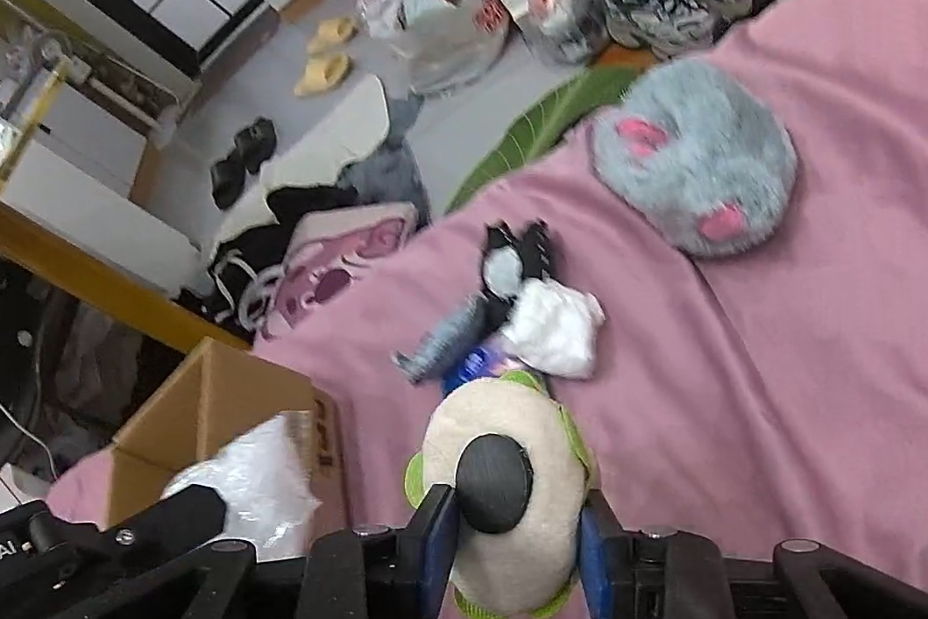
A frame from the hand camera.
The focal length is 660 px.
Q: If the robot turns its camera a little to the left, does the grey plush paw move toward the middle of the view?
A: no
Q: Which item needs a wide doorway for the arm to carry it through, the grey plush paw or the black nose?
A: the grey plush paw
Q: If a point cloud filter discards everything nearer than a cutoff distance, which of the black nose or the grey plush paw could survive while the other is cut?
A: the grey plush paw
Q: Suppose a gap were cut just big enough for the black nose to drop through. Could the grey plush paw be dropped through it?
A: no
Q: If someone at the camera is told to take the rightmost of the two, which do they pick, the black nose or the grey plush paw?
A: the grey plush paw
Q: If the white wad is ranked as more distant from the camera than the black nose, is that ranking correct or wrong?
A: correct
